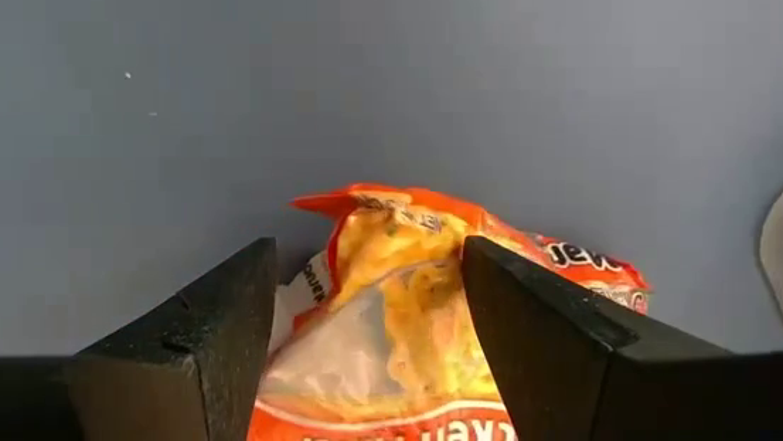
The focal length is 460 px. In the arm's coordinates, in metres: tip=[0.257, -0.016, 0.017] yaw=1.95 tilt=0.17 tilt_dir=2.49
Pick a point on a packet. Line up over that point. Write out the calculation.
Packet: at (378, 372)
Where the gripper would land: (383, 264)
Gap right in the image ≈ -0.004 m
Gap up in the image ≈ -0.020 m
Image right, in the arm's axes = (cos(yaw), sin(yaw)) = (cos(1.95), sin(1.95)) = (-0.370, 0.929)
Image up, in the arm's axes = (-sin(yaw), cos(yaw)) = (-0.929, -0.370)
Move = gap right · image right + gap up · image up = -0.004 · (-0.370, 0.929) + (-0.020) · (-0.929, -0.370) = (0.020, 0.004) m
New position = tip + move = (0.257, -0.016) + (0.020, 0.004) = (0.277, -0.012) m
Length of the move = √(0.020² + 0.004²) = 0.02040 m
Lined up before the move (within 0.02 m)? 0.02040 ≥ 0.02, so no
